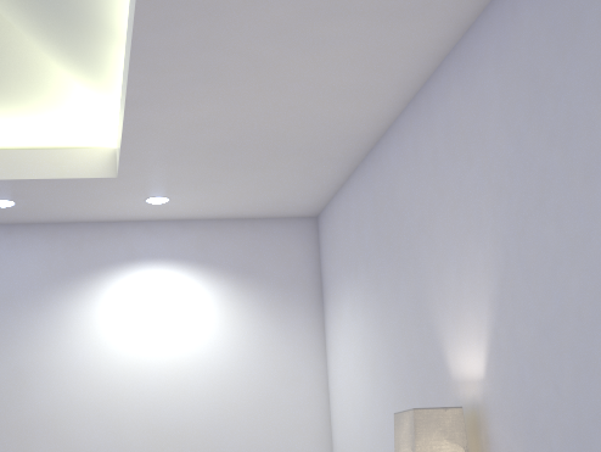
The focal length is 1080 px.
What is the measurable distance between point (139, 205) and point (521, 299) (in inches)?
111

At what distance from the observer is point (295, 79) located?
14.2 ft

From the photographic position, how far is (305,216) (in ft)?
20.7

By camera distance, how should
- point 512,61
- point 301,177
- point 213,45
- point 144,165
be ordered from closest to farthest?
point 512,61, point 213,45, point 144,165, point 301,177

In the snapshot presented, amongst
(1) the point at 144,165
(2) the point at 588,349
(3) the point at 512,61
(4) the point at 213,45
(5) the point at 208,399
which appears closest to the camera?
(2) the point at 588,349

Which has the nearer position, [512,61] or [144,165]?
[512,61]

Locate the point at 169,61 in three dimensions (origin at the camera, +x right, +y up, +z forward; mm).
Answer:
(-484, 600, 4040)

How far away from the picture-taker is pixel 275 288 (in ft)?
20.4

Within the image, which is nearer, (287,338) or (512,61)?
(512,61)

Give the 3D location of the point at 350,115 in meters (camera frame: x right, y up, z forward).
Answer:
(0.21, 0.47, 4.75)

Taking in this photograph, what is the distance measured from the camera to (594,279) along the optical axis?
3055 millimetres

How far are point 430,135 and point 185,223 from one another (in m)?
2.16

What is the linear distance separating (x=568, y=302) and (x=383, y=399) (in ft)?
6.43

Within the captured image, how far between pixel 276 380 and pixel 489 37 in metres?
2.81

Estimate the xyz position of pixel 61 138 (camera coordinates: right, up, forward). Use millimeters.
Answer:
(-1198, 441, 5413)

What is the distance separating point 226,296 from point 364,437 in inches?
49.2

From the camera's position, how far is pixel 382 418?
199 inches

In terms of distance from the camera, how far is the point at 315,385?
610 centimetres

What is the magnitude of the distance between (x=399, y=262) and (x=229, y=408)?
5.49 ft

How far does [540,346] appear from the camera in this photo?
338cm

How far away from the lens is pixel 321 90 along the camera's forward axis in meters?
4.45

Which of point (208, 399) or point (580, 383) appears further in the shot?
point (208, 399)

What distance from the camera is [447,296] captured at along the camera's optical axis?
420 centimetres
